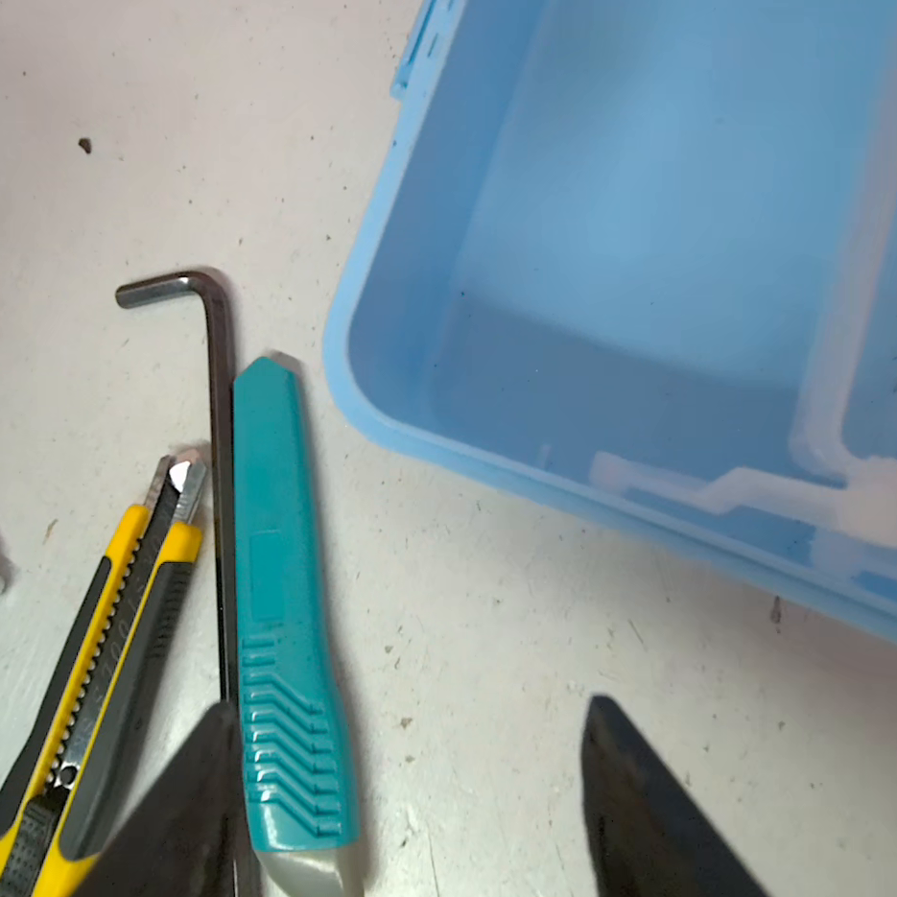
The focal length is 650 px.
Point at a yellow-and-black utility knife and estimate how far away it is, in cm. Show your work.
Location: (48, 826)
Opposite edges: (48, 686), (145, 729)
Size in the image = sqrt((145 - 48)^2 + (729 - 686)^2) = 106 px
Real size: about 3.6 cm
Depth = focal length * real size / size in the image = 650 * 3.6 / 106 = 22.1 cm
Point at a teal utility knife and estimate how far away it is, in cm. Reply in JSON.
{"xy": [297, 749], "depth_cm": 19.1}
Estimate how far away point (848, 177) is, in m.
0.202
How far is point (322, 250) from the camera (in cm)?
24.2
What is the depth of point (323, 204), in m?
0.246
